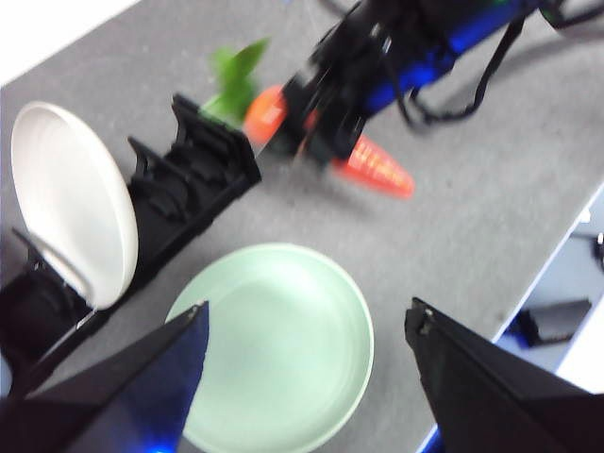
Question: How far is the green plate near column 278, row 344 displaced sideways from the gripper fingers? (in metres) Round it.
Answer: 0.03 left

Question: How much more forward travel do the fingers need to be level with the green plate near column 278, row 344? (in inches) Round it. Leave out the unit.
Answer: 9

